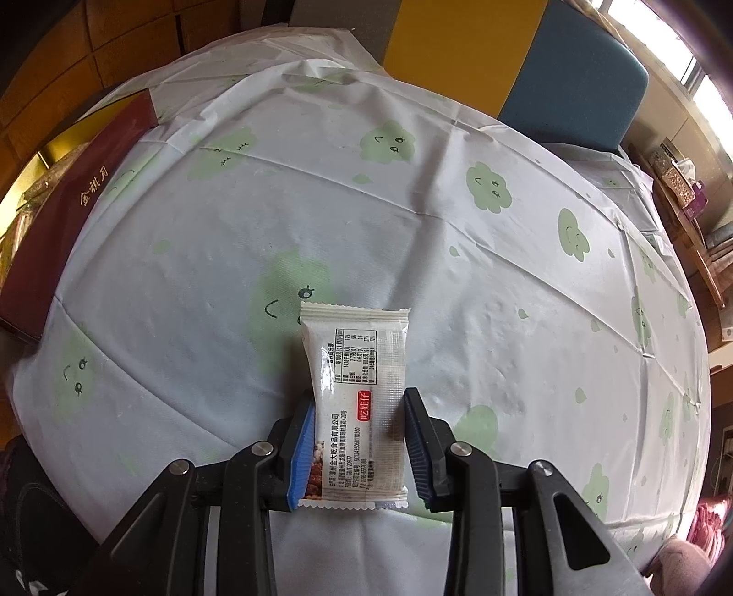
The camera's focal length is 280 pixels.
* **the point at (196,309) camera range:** 13 cm
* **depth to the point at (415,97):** 24 cm
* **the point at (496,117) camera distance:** 58 cm
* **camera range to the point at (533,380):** 14 cm
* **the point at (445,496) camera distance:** 6 cm
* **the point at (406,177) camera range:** 19 cm
